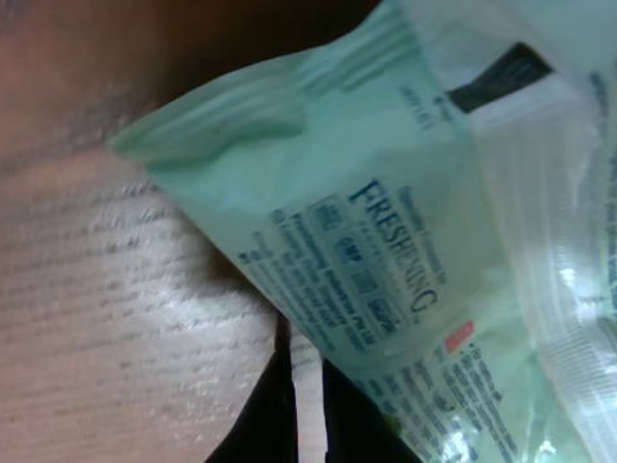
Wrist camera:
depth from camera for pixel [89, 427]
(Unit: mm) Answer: 106 mm
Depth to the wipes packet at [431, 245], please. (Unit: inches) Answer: 2.9 in
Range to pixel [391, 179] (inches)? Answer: 2.7 in
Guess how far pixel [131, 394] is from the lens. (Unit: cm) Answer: 10.0 cm
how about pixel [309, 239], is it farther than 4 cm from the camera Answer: yes
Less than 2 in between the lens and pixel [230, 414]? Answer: no
